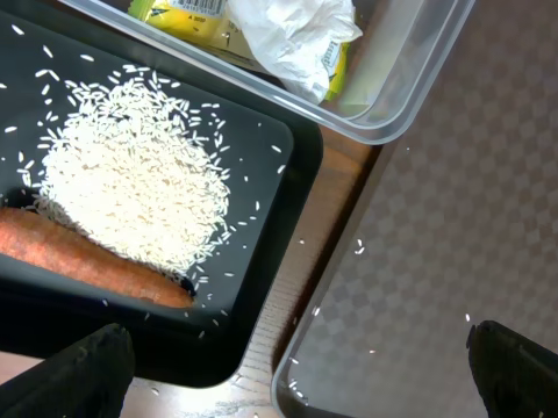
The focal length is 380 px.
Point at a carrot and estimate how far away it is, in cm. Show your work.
Location: (18, 232)
Endpoints: (79, 280), (92, 242)
Size in pixels = √((92 − 79)² + (280 − 242)²) = 40 px
Real size ≈ 2.3 cm
Depth = focal length × real size ÷ size in pixels = 380 × 2.3 ÷ 40 = 21.8 cm
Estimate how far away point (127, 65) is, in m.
0.220
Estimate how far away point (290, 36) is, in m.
0.207
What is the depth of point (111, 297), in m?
0.254
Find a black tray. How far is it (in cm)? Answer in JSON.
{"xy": [5, 307], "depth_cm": 23.8}
